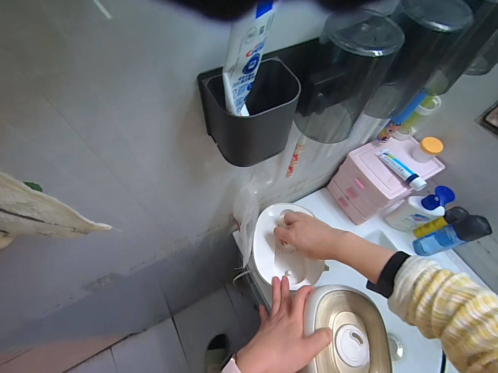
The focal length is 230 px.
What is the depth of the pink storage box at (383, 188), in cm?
57.2
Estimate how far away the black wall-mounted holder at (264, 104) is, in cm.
22.8
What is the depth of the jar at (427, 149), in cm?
50.1
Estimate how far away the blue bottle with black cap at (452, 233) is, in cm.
50.5
